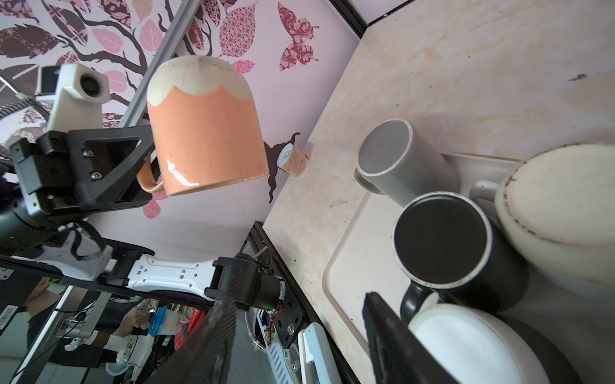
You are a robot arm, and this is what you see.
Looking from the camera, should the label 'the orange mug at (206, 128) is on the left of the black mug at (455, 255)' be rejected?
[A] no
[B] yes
A
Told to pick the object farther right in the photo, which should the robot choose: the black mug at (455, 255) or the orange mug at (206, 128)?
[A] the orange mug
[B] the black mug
B
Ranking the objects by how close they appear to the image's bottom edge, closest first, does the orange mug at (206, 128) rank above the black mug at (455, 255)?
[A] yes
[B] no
B
